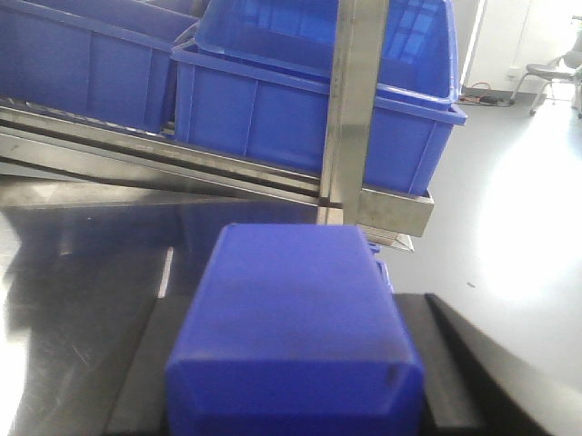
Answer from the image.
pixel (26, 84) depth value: 30.6 in.
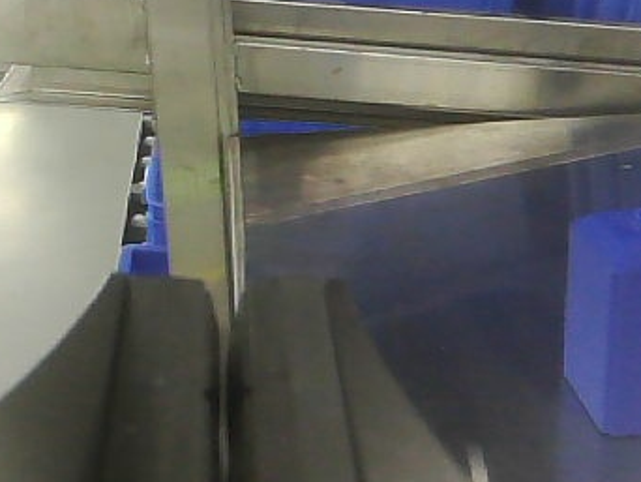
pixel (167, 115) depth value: 26.1 in.
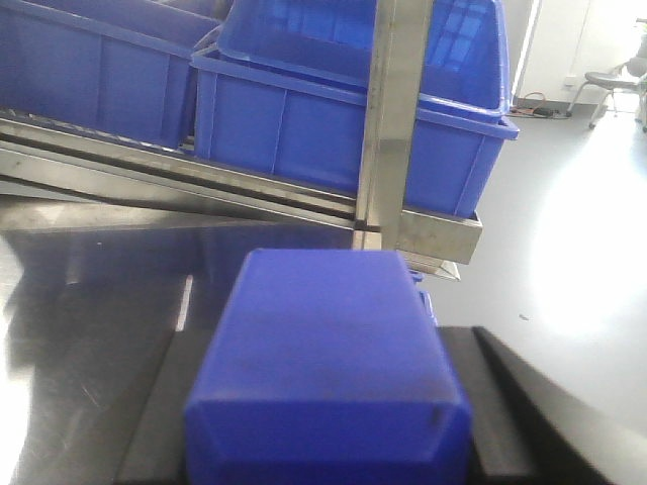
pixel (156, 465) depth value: 2.8 in.
